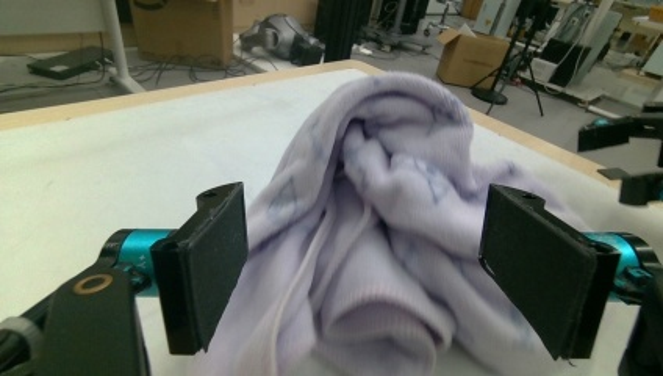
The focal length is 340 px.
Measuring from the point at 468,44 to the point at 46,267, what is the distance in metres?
2.784

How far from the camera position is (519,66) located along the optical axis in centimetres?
275.8

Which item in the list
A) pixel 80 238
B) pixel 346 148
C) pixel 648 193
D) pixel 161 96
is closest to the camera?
pixel 346 148

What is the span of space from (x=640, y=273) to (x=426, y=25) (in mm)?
4445

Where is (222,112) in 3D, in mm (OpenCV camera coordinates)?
(-117, -81, 362)

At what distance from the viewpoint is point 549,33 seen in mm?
2949

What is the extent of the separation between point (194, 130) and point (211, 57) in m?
2.029

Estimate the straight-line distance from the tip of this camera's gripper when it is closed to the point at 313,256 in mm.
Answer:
50

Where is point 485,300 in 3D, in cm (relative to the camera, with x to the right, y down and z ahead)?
(7.0, 5.1, 15.4)

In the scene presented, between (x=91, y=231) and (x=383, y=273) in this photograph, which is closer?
(x=383, y=273)

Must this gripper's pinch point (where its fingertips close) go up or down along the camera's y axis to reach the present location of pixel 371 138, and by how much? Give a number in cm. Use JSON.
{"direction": "up", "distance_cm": 3.3}

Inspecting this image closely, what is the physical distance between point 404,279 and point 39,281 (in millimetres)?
189

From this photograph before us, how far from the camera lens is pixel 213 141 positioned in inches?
12.27

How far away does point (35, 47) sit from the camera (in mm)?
1813

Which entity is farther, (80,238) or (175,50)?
(175,50)

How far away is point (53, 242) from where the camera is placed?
198 millimetres

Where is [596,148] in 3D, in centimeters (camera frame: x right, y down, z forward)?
(23.8, -3.6, 30.3)

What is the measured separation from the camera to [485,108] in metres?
2.346

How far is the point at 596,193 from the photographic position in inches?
14.02

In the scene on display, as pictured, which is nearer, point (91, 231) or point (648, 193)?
point (91, 231)

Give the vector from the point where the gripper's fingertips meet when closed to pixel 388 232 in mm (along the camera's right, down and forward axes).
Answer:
(18, 14, 50)

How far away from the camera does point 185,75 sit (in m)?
1.995

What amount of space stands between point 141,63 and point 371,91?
2315 mm

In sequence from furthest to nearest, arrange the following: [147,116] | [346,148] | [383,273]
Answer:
1. [147,116]
2. [346,148]
3. [383,273]

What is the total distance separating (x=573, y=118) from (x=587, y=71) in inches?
29.97

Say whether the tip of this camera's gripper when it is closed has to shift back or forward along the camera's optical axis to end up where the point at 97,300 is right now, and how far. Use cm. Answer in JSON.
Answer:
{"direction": "back", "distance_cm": 5.7}

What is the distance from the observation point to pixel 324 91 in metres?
0.452
